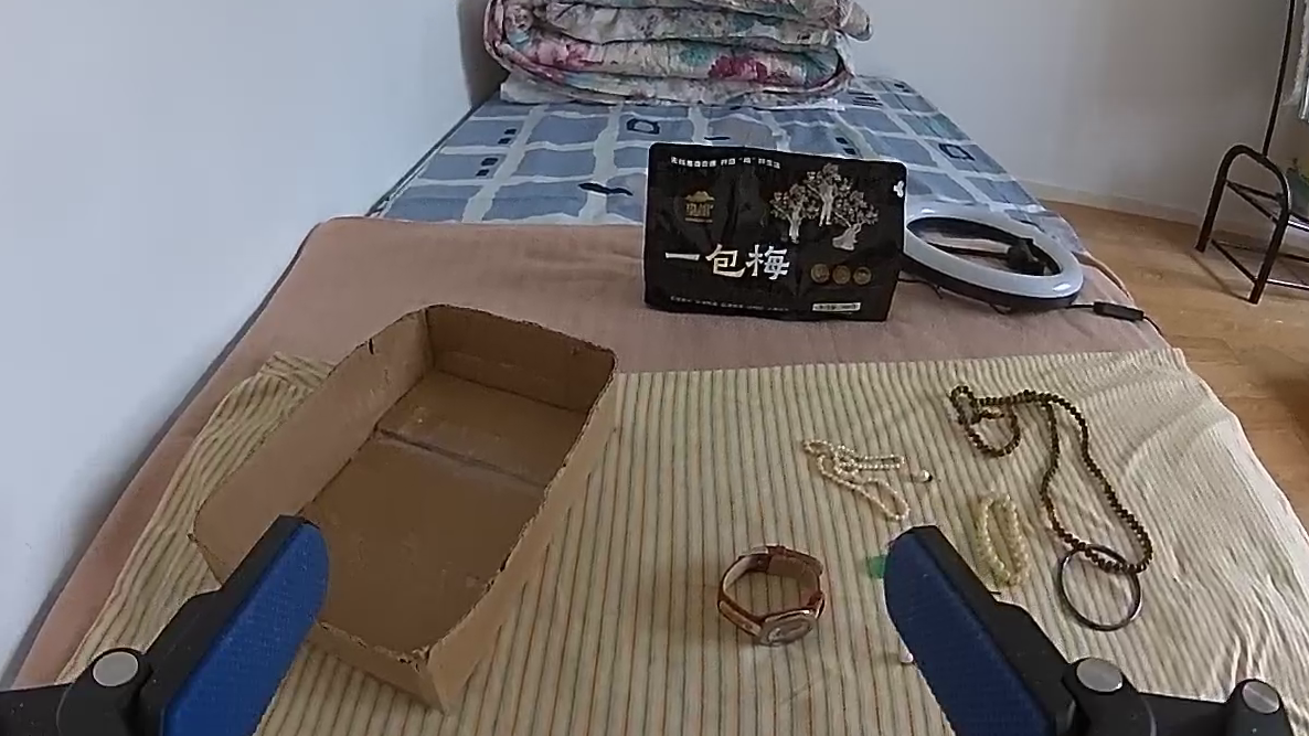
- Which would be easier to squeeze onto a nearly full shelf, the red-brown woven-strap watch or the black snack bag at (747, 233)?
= the red-brown woven-strap watch
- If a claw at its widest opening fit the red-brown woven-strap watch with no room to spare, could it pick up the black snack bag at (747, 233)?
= no
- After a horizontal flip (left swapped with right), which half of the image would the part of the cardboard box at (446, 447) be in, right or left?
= right
